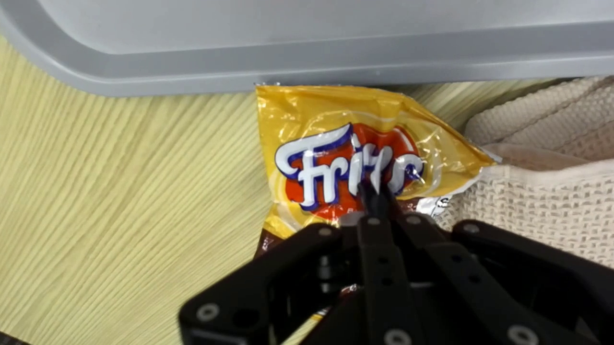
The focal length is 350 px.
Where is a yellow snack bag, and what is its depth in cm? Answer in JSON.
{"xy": [346, 134], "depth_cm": 16.2}
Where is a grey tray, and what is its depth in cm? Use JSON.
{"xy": [120, 47], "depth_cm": 19.9}
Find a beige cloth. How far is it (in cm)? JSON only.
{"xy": [542, 195], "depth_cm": 15.6}
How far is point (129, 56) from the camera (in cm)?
20.0
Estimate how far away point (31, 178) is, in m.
0.274
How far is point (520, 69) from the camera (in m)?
0.164
